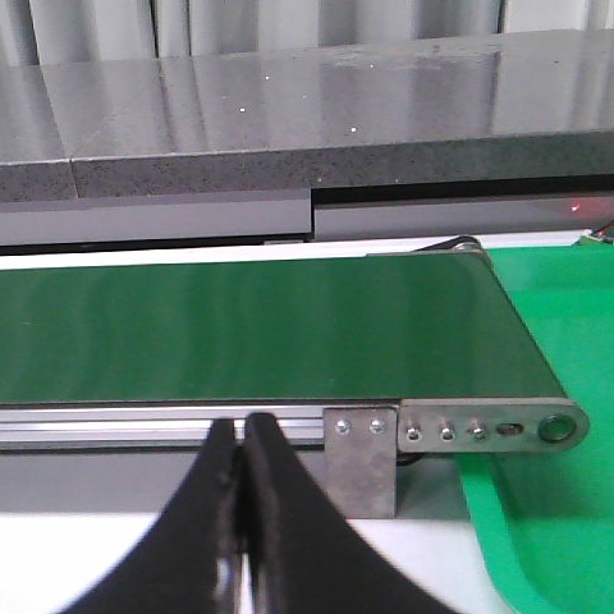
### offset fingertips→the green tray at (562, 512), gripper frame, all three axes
It needs 6.0 in to the right, 5.4 in down and 6.0 in forward.

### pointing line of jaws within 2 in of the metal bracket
Nope

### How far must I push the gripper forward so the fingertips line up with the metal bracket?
About 6.1 in, forward only.

